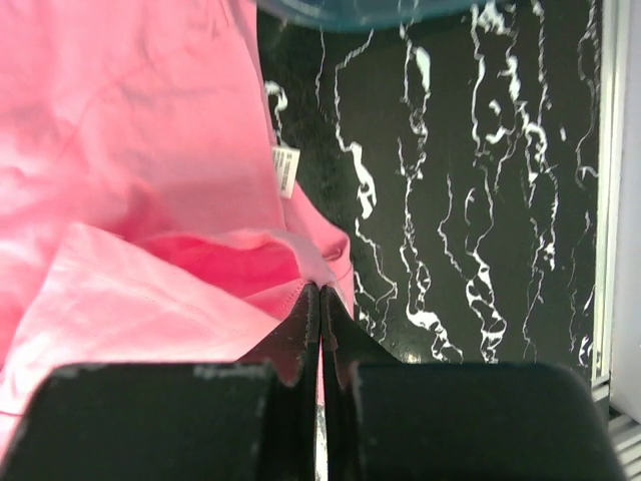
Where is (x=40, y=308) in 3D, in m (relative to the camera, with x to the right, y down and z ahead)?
(-0.152, 0.034, 0.207)

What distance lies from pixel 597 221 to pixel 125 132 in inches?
14.79

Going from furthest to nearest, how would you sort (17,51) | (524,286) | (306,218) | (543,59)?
(524,286), (543,59), (306,218), (17,51)

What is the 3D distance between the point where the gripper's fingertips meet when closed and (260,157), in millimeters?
114

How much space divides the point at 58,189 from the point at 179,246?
6.8 centimetres

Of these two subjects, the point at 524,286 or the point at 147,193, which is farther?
the point at 524,286

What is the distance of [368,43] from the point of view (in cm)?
24.3

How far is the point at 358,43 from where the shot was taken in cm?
24.1

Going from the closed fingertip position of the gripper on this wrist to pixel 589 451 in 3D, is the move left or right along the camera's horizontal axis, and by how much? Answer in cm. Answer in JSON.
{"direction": "right", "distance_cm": 2.2}

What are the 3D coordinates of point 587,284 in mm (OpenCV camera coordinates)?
(247, 37, 364)

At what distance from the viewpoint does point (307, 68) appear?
0.24 m

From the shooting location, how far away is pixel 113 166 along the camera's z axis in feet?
0.69

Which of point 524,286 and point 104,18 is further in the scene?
point 524,286

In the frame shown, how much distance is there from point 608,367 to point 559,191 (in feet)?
0.79

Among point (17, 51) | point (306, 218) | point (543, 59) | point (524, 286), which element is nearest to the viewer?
point (17, 51)

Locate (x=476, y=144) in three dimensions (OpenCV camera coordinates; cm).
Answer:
(11.1, -7.3, 28.6)

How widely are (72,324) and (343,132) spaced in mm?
193

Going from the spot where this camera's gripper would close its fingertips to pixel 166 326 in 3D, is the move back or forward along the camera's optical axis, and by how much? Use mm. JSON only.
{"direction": "forward", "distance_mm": 58}

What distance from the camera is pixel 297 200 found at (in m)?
0.25

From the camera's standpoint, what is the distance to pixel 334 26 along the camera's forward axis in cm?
23.3

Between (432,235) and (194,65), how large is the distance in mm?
198

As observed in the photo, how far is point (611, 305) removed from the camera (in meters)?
0.39

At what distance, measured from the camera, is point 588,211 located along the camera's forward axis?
0.34m

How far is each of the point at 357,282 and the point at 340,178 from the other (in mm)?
78

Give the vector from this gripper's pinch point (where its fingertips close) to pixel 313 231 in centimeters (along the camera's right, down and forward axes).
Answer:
(-0.5, -2.8, 11.1)

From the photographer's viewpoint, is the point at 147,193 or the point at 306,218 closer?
the point at 147,193

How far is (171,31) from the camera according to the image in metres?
0.20
